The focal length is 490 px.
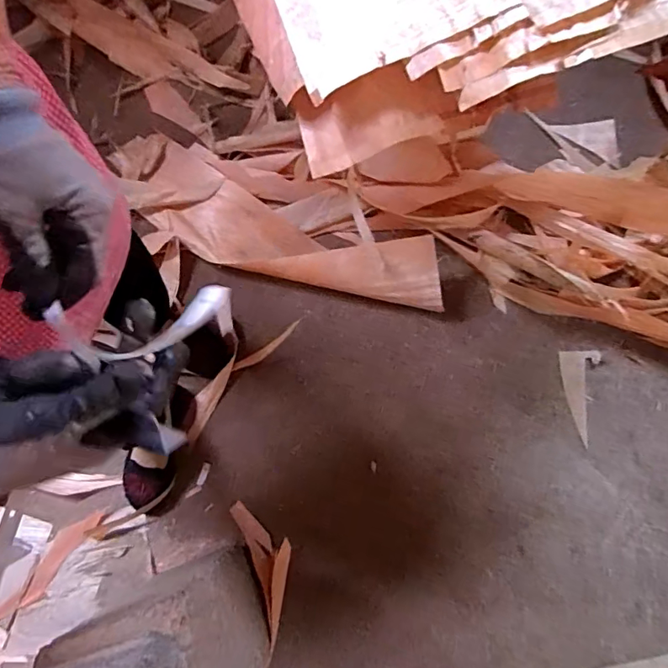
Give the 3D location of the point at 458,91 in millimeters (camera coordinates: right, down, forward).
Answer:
(111, -216, 436)

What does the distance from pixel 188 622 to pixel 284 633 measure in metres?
0.402

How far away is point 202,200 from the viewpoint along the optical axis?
3.492ft

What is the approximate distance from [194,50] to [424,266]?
0.716 meters

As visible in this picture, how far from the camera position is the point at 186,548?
3.070 ft

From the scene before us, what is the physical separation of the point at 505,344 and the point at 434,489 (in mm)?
322

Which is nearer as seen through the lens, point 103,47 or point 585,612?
point 585,612

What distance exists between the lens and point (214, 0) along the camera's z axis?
3.890 feet

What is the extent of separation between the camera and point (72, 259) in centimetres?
31.3

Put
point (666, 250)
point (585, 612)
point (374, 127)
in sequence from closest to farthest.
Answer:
point (374, 127) → point (585, 612) → point (666, 250)

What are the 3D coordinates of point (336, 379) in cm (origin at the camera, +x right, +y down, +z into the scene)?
(0.4, 9.5, 101.1)

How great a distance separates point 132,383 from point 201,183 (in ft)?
2.838

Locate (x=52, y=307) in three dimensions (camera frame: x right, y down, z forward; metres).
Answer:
(-0.183, -0.017, 0.319)

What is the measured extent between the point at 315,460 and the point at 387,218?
523mm

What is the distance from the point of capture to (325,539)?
0.923 meters

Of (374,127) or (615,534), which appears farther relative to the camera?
(615,534)

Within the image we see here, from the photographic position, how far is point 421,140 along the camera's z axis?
3.221 ft

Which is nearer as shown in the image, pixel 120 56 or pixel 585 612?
pixel 585 612

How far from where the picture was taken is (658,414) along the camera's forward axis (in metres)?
0.970

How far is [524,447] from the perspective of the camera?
958 mm

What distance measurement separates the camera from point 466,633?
886 mm

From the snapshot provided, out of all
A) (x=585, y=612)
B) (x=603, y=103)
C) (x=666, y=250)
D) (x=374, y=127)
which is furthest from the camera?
(x=603, y=103)

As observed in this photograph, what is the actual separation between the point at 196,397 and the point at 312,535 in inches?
13.90
